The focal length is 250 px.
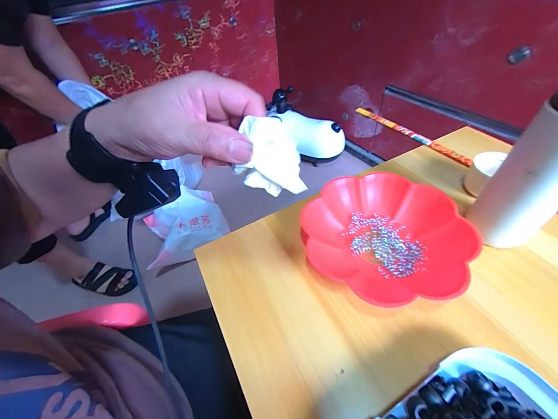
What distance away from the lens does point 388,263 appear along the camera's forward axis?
33.3 centimetres

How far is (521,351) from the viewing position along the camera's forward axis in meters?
0.26

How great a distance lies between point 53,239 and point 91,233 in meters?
0.35

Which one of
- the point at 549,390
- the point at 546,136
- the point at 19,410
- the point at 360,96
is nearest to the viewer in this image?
the point at 19,410

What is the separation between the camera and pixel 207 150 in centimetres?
17.5

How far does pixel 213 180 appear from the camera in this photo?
1303mm

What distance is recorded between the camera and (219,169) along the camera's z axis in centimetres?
126.7

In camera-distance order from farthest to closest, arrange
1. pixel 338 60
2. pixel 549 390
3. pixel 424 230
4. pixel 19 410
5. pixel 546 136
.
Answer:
1. pixel 338 60
2. pixel 424 230
3. pixel 546 136
4. pixel 549 390
5. pixel 19 410

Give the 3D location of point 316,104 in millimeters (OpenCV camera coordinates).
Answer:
(249, -704, 1711)

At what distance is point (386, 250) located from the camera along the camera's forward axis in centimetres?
34.5

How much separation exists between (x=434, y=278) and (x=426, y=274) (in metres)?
0.01

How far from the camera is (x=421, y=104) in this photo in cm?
97.9

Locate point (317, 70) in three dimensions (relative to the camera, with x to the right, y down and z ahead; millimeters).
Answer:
(233, -840, 1536)

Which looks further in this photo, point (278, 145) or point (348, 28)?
point (348, 28)

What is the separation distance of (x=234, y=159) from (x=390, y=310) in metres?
0.25

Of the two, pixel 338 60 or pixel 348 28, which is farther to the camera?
pixel 338 60

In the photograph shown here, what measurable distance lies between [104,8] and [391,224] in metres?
1.39

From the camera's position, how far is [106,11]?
105.2cm

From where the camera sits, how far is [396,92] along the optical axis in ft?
3.36

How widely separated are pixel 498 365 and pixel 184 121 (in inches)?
13.45

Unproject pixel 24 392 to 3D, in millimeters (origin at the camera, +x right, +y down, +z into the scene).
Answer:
(-162, 116, 162)

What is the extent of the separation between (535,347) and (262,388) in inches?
11.13

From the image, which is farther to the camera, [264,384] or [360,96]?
[360,96]
